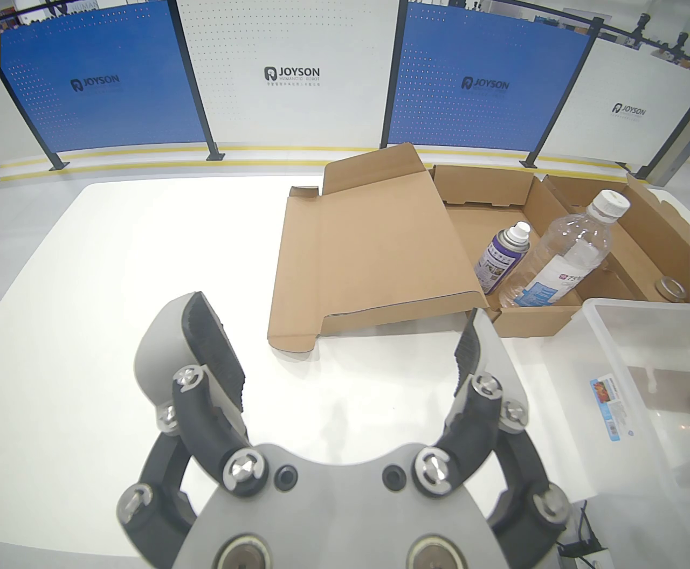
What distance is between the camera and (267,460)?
0.200 ft

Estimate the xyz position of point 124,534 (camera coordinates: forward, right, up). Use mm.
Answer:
(210, -196, -219)

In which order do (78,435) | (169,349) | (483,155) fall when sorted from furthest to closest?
(483,155) > (78,435) > (169,349)

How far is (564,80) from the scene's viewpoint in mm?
1767

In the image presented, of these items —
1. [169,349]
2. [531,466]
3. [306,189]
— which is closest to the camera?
[531,466]

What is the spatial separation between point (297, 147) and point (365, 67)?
0.78m

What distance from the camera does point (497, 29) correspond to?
155.2cm

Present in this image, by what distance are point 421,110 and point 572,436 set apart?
2.39 m

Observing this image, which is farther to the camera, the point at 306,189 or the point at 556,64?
the point at 556,64

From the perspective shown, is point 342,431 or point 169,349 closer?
point 169,349

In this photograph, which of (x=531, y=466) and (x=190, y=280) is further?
(x=190, y=280)

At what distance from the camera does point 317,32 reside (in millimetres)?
1589

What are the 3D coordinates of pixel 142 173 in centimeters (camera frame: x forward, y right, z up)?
(205.3, -162.8, 100.6)

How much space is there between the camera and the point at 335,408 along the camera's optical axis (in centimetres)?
28.5

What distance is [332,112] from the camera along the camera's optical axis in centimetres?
198.4

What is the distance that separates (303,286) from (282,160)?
2153mm

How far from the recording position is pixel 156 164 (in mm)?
2087

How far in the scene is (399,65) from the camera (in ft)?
5.72

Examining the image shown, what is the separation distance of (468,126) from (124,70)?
264.9cm

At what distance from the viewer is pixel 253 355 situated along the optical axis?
31.6 centimetres

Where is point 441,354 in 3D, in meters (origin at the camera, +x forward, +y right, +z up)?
(0.327, 0.132, -0.075)

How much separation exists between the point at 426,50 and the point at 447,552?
2.44m

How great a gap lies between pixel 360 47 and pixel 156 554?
237.3 centimetres
